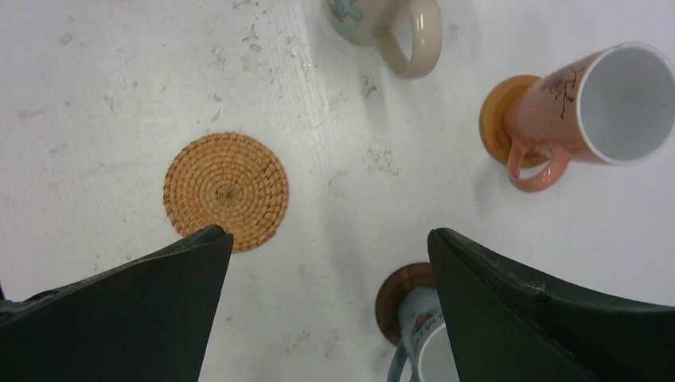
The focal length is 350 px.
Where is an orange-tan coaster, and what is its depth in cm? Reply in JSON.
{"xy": [226, 183], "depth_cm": 30.4}
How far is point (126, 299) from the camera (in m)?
0.076
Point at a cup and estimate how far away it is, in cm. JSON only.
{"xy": [594, 113], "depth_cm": 26.4}
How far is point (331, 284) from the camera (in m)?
0.328
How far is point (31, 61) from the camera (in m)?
0.280
